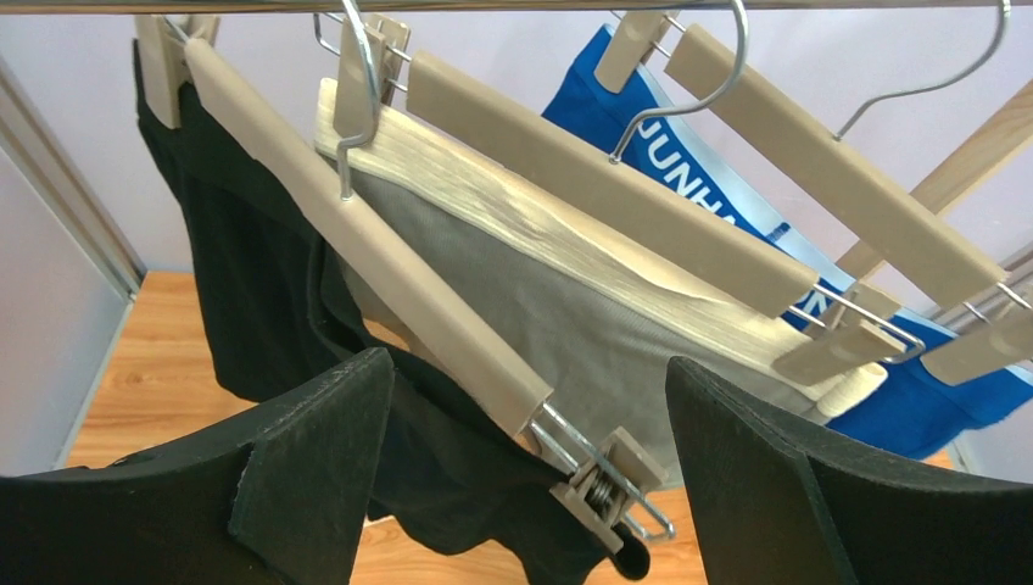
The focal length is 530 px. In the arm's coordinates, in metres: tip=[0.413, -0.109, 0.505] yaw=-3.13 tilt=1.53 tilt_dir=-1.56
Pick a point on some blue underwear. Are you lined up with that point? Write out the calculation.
Blue underwear: at (682, 166)
Going straight down, the gripper lands at: (510, 398)
Offset right in the picture ~ 0.103 m
Offset up in the picture ~ 0.183 m
Picture right, in the arm's axes = (cos(yaw), sin(yaw)) = (cos(-3.13), sin(-3.13)) = (-1.000, -0.012)
Picture up, in the arm's axes = (-sin(yaw), cos(yaw)) = (0.012, -1.000)
Move = offset right * picture right + offset up * picture up = 0.103 * (-1.000, -0.012) + 0.183 * (0.012, -1.000) = (-0.101, -0.184) m
Target = tip + move = (0.413, -0.109) + (-0.101, -0.184) = (0.312, -0.293) m
Length of the move = sqrt((-0.101)**2 + (-0.184)**2) = 0.210 m
Lined up (within 0.02 m)? 0.210 >= 0.02, so no
